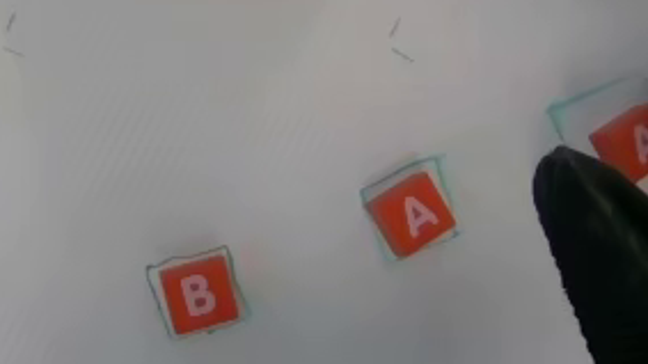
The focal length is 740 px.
true distance the surface at (225, 97) to the surface at (438, 223) ... 11.6 cm
true distance the surface at (500, 69) to the surface at (468, 200) ... 6.7 cm
true distance the surface at (456, 120) to the surface at (99, 207) ... 17.9 cm
extra camera distance the surface at (456, 120) compared to the surface at (99, 207) ... 5.2 cm
lens-to-surface at (225, 97) distance ... 34.8 cm
the surface at (468, 200) depth from viewpoint ... 38.1 cm
lens-to-surface at (500, 69) distance ... 38.9 cm
